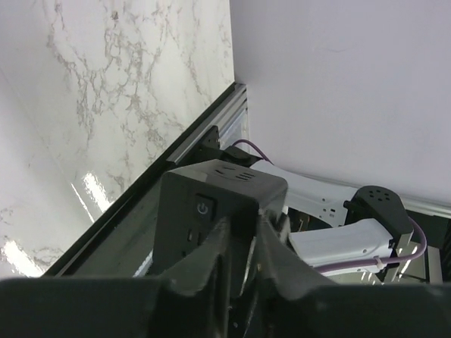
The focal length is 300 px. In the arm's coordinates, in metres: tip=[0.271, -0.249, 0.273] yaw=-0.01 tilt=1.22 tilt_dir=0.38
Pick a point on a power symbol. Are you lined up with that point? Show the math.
Power symbol: pixel (202, 206)
Spot straight below the gripper: (201, 210)
Offset right in the image ~ 0.001 m
Offset up in the image ~ 0.002 m
Image right, in the arm's axes = (cos(yaw), sin(yaw)) = (cos(-0.01), sin(-0.01)) = (1.000, -0.010)
Image up, in the arm's axes = (-sin(yaw), cos(yaw)) = (0.010, 1.000)
Move = offset right * image right + offset up * image up = 0.001 * (1.000, -0.010) + 0.002 * (0.010, 1.000) = (0.001, 0.002) m
Goal = tip + move = (0.271, -0.249) + (0.001, 0.002) = (0.272, -0.247) m
Distance to move = sqrt(0.001**2 + 0.002**2) = 0.002 m
Lined up (within 0.02 m)? 0.002 < 0.02, so yes
